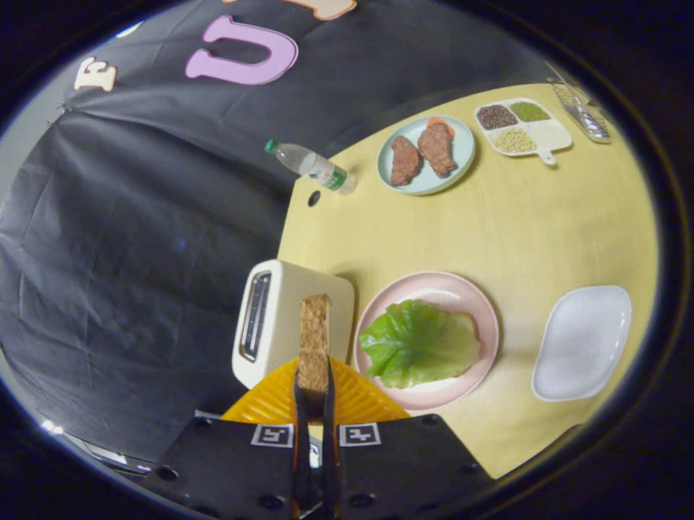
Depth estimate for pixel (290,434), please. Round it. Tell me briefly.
About 2 in from the camera.
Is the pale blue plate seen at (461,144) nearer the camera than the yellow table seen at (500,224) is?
No
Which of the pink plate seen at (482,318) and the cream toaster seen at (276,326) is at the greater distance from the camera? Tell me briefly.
The cream toaster lies farther out.
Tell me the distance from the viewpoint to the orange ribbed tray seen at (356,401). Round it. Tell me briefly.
3 in from the camera.
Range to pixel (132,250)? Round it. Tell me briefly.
I'd say 22 in.
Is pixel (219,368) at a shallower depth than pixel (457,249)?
No
